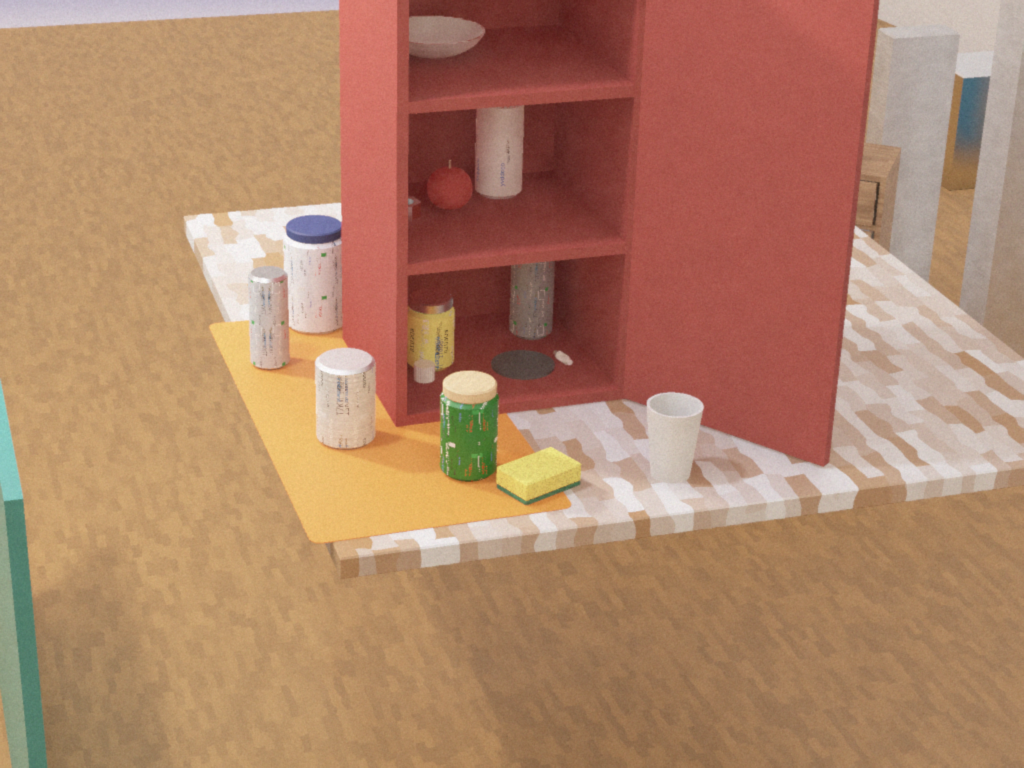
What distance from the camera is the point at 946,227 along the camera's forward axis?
529.1 cm

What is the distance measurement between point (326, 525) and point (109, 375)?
2.129 m

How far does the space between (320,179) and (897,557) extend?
2337 mm

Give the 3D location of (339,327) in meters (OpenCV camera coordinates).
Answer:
(-0.243, -0.080, 2.813)

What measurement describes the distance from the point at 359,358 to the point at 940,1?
15.866 ft

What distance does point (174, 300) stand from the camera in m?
4.714

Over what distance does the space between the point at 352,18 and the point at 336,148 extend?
126.84 inches

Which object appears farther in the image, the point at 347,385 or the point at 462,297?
the point at 462,297

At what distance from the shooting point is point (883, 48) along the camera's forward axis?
4321mm

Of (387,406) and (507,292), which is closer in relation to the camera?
(387,406)

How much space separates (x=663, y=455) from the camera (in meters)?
2.422

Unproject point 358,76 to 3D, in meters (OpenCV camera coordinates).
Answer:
(-0.195, -0.391, 2.532)

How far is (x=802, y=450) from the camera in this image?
2.493 meters

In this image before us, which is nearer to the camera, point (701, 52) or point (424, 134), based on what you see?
point (701, 52)

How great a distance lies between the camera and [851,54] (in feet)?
7.432

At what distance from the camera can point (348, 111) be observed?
8.548ft

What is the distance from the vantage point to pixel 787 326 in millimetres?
2444
